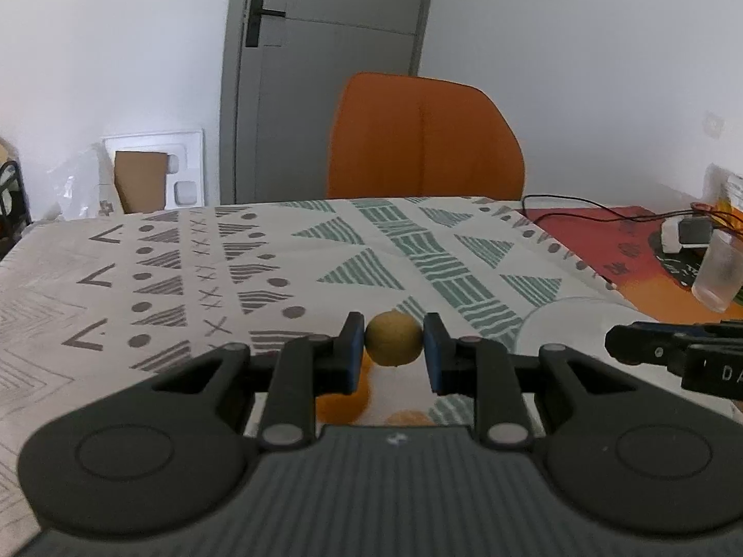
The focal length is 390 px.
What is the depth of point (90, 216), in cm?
110.8
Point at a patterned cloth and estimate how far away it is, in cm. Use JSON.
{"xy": [94, 306], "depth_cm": 24.8}
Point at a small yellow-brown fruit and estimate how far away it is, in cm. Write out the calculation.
Location: (392, 334)
Edge pixels: (393, 310), (393, 365)
Span in pixels = 365 − 310 = 55 px
Actual span ≈ 2.0 cm
Distance from the camera = focal length × actual span ÷ span in pixels = 390 × 2.0 ÷ 55 = 14.2 cm
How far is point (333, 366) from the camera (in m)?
0.097
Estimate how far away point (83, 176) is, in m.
1.100
